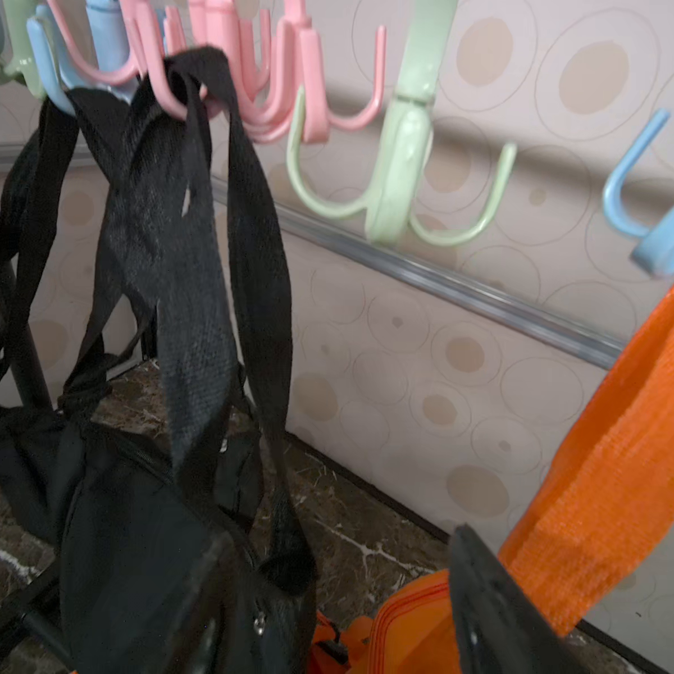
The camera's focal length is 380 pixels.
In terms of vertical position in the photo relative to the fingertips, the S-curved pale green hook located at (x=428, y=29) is further up.
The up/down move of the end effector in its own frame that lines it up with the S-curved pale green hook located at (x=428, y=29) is 0.115 m up.
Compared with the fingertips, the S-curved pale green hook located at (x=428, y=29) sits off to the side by 0.026 m to the right.
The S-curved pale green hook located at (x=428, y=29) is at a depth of 0.118 m.
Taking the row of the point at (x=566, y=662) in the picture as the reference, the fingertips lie above it.
